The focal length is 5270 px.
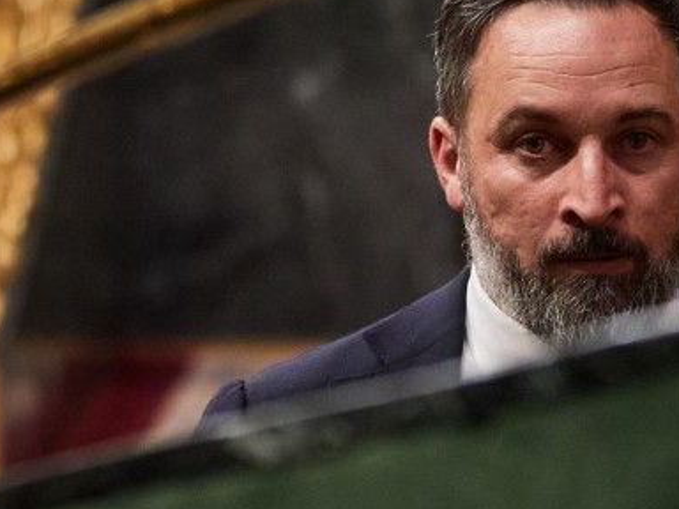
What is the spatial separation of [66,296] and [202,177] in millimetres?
557

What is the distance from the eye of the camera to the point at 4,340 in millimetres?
10602

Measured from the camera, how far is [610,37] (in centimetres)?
357

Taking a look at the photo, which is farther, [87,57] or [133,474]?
[87,57]

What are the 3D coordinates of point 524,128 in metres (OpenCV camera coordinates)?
(0.12, -0.08, 3.54)

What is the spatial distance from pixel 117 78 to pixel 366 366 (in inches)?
387

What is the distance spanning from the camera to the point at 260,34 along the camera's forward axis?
13.7 meters

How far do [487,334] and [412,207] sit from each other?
997 cm

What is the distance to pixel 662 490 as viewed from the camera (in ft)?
8.78

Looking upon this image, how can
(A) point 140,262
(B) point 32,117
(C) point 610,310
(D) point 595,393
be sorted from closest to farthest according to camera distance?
(D) point 595,393
(C) point 610,310
(B) point 32,117
(A) point 140,262

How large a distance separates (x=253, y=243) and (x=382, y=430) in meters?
11.0

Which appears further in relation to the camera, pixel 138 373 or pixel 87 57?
pixel 138 373

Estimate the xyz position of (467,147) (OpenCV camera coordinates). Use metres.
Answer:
(0.09, -0.07, 3.66)

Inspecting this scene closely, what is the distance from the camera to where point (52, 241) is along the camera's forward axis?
1304 centimetres

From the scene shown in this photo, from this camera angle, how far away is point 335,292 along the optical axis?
1383 centimetres

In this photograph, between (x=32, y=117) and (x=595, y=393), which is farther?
(x=32, y=117)

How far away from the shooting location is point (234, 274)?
45.3ft

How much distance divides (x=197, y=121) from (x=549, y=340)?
10.2 meters

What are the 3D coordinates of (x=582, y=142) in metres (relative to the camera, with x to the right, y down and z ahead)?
(0.16, -0.07, 3.49)

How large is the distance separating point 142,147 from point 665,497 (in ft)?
36.5

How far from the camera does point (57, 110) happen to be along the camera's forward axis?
1237 cm

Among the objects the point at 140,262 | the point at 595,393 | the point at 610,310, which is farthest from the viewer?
the point at 140,262

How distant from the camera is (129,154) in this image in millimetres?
13777
